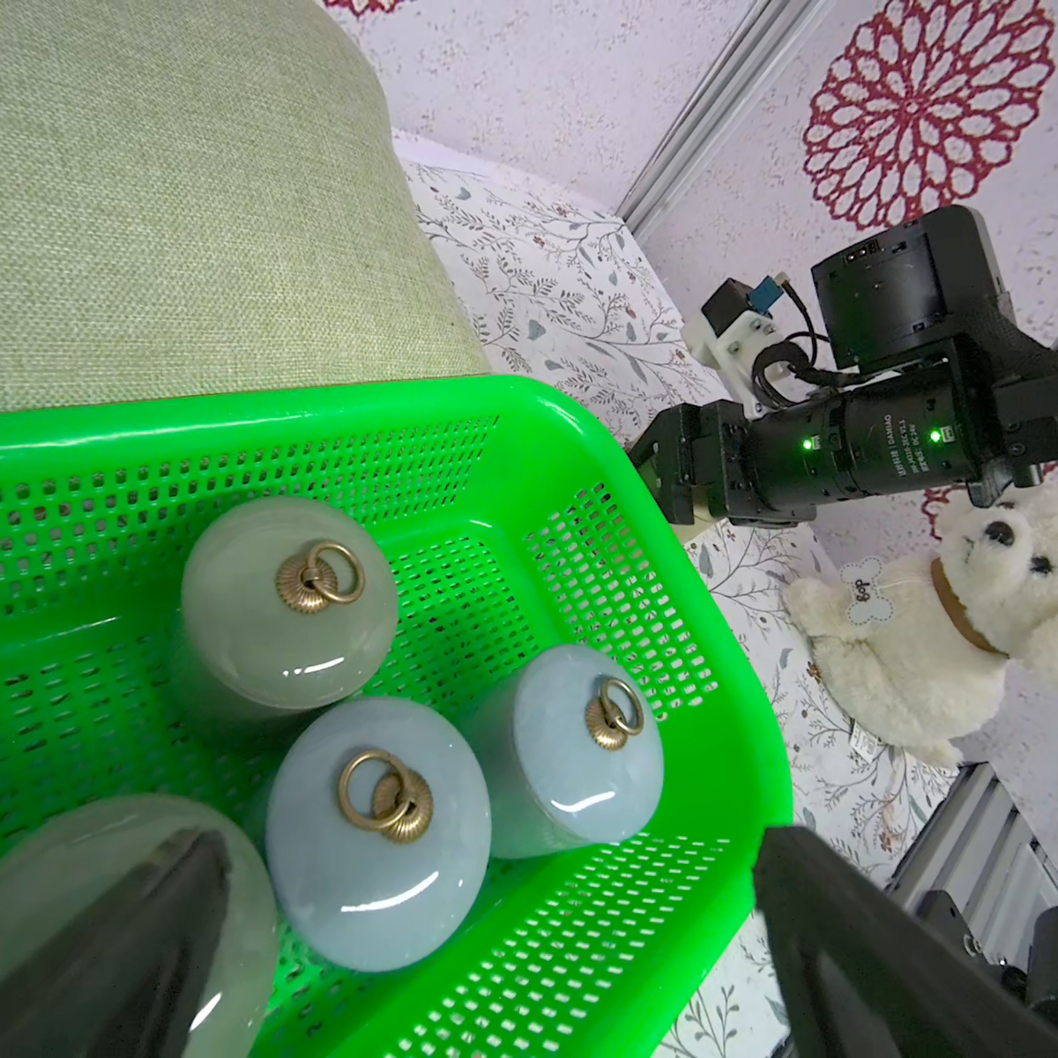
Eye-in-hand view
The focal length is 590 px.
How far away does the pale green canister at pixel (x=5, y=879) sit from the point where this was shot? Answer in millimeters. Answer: 145 millimeters
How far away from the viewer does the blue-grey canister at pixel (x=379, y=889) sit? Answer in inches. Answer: 7.1 inches
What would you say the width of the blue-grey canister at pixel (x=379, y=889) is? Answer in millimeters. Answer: 74 millimeters
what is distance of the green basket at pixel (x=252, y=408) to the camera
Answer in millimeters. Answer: 235 millimeters
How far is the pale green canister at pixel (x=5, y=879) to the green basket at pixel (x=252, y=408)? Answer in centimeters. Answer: 15.5 centimeters
